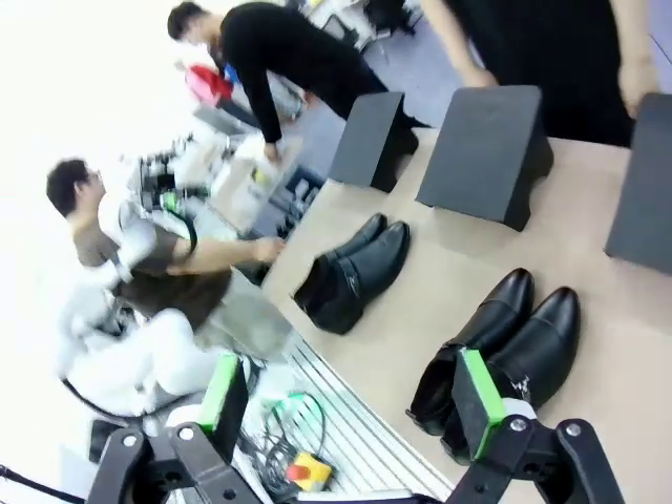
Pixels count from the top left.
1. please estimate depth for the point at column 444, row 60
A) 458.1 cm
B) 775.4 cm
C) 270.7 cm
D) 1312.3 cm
C
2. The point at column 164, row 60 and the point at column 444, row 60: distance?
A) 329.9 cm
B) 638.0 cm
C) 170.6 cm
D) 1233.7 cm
A
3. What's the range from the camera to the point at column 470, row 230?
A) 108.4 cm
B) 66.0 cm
B
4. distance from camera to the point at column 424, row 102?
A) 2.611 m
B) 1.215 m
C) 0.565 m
A
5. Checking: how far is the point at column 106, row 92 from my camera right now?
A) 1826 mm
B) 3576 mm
B
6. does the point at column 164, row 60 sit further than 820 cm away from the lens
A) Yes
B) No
B
